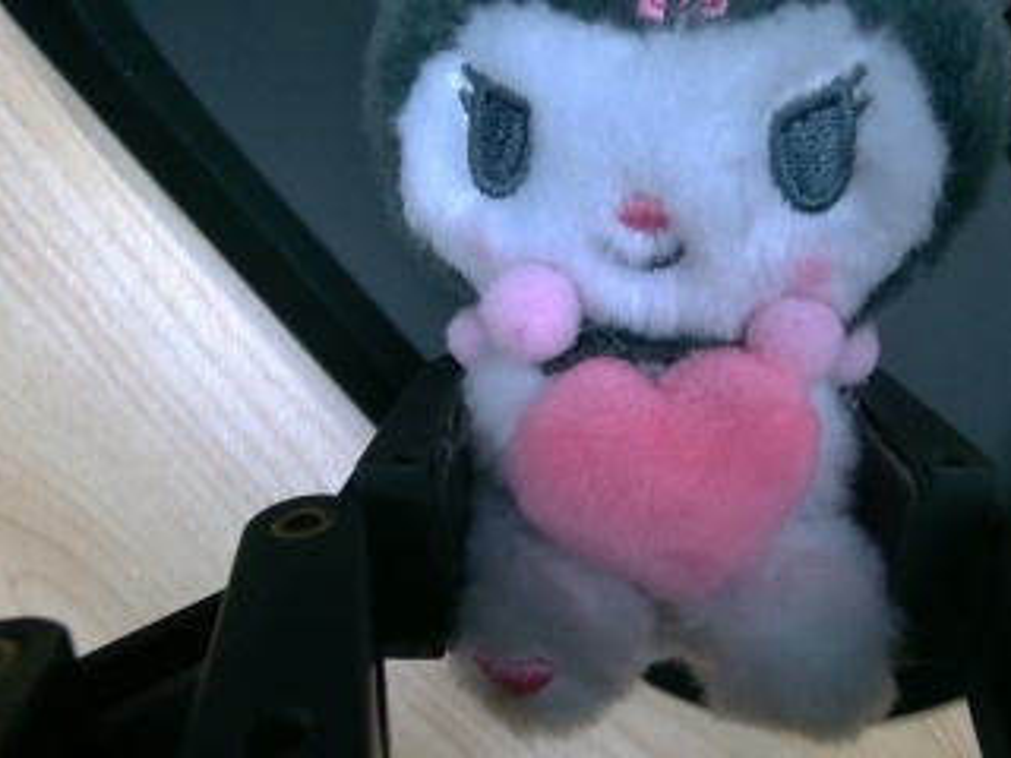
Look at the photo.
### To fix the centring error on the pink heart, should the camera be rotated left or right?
right

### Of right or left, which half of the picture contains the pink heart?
right

